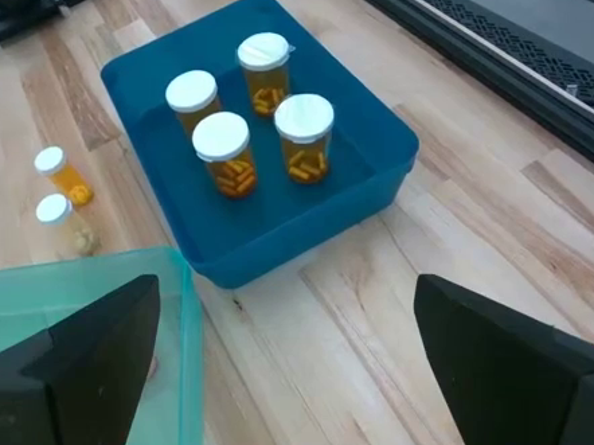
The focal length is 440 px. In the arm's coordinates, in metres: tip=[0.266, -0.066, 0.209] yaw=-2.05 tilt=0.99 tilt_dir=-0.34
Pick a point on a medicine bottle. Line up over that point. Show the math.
Medicine bottle: at (219, 137)
Spot straight below the gripper: (329, 434)
Offset right in the image ≈ -0.058 m
Offset up in the image ≈ 0.201 m
Image right, in the arm's axes = (cos(yaw), sin(yaw)) = (cos(-2.05), sin(-2.05)) = (-0.461, -0.887)
Image up, in the arm's axes = (-sin(yaw), cos(yaw)) = (0.887, -0.461)
Move = offset right * image right + offset up * image up = -0.058 * (-0.461, -0.887) + 0.201 * (0.887, -0.461) = (0.205, -0.041) m
New position = tip + move = (0.266, -0.066) + (0.205, -0.041) = (0.471, -0.107) m
Length of the move = sqrt(0.205^2 + (-0.041)^2) = 0.209 m
Lined up to begin with (within 0.02 m)? 0.209 >= 0.02, so no
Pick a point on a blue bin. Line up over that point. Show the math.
Blue bin: at (223, 233)
Spot straight below the gripper: (329, 434)
Offset right in the image ≈ -0.072 m
Offset up in the image ≈ 0.159 m
Image right, in the arm's axes = (cos(yaw), sin(yaw)) = (cos(-2.05), sin(-2.05)) = (-0.461, -0.887)
Image up, in the arm's axes = (-sin(yaw), cos(yaw)) = (0.887, -0.461)
Move = offset right * image right + offset up * image up = -0.072 * (-0.461, -0.887) + 0.159 * (0.887, -0.461) = (0.174, -0.009) m
New position = tip + move = (0.266, -0.066) + (0.174, -0.009) = (0.440, -0.075) m
Length of the move = sqrt(0.174^2 + (-0.009)^2) = 0.174 m
Lined up to begin with (within 0.02 m)? 0.174 >= 0.02, so no
